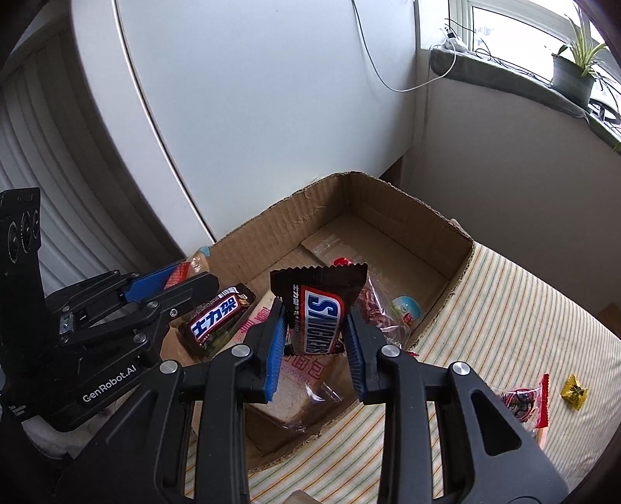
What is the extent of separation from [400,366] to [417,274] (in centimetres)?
17.9

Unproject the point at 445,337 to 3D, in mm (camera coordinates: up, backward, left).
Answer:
(-84, -184, -123)

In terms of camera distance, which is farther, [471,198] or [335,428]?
[471,198]

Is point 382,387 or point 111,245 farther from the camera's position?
point 111,245

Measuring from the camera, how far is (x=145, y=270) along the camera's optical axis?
0.338m

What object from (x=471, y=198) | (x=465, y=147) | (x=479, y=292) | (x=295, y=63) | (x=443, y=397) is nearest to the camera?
(x=443, y=397)

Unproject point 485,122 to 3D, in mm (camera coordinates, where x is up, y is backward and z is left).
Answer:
(309, -424, -436)

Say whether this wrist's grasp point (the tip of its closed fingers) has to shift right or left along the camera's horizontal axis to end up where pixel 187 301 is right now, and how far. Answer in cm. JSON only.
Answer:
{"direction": "left", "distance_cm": 7.3}

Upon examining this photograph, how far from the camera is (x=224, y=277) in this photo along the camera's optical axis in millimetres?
226

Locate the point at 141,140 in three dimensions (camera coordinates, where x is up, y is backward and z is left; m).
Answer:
(0.089, -0.151, 0.145)

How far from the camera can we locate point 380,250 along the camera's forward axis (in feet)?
0.833

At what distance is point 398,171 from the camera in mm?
724

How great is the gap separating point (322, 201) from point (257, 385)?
22.2 centimetres

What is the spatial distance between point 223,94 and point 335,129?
0.211m

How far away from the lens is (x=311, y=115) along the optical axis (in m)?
0.302

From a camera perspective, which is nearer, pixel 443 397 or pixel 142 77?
pixel 443 397

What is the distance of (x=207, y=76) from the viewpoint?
0.171m

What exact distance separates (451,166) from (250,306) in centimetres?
66.0

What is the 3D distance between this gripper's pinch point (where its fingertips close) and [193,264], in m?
0.079

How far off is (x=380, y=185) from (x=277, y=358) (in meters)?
0.205

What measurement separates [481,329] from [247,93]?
0.340 m

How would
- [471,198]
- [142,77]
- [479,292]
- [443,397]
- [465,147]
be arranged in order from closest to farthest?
[443,397] < [142,77] < [479,292] < [465,147] < [471,198]

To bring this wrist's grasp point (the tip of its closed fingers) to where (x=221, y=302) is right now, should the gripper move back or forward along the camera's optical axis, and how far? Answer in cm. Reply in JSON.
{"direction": "forward", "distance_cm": 7.8}

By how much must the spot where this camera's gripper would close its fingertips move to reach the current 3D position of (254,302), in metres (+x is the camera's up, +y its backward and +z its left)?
(-0.017, -0.086, 0.056)

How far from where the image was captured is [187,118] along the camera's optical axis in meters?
0.180

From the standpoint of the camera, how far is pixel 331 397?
162 millimetres

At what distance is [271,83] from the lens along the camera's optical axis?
0.750 feet
